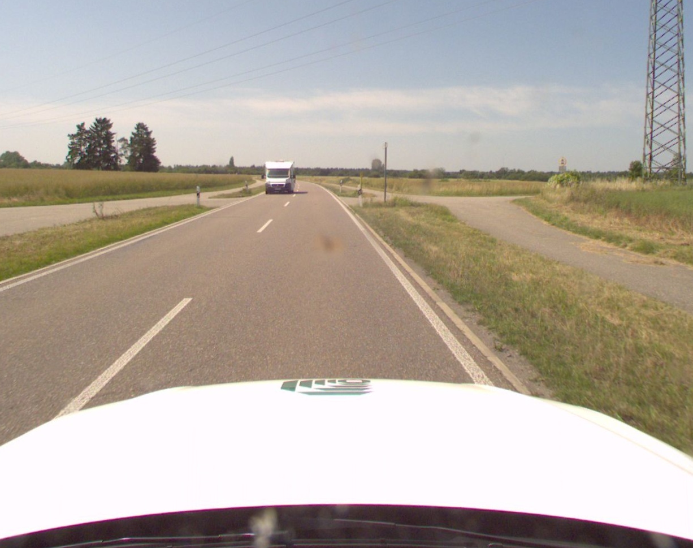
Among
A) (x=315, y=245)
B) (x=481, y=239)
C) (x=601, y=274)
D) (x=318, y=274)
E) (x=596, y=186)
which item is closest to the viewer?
(x=318, y=274)

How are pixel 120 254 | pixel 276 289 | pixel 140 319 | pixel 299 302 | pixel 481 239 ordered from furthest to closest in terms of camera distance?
pixel 481 239 > pixel 120 254 > pixel 276 289 > pixel 299 302 > pixel 140 319

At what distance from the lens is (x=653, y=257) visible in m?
11.5

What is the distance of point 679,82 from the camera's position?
40456 millimetres

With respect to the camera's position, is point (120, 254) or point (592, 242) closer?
point (120, 254)

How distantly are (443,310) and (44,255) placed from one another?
25.8 feet

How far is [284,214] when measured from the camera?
2058 centimetres

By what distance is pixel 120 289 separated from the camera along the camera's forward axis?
7.47 metres

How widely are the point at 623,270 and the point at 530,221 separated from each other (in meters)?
9.68

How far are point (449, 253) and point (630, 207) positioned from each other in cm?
1141

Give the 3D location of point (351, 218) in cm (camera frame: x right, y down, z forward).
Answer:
(15, -194, 1895)

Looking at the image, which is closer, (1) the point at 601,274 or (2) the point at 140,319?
(2) the point at 140,319

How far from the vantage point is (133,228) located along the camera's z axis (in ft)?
49.9

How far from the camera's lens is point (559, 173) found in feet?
120

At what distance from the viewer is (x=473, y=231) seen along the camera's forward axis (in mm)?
15055

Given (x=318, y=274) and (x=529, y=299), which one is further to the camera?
(x=318, y=274)

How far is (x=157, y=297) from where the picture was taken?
23.0 ft

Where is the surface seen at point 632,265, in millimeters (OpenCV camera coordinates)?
(5141, -210, 10307)

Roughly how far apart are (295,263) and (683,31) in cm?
4204

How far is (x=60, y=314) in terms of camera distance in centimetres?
614

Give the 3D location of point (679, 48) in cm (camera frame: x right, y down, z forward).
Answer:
(2389, -1595, 3844)

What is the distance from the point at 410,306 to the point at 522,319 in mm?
1253

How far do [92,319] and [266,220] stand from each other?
39.8ft
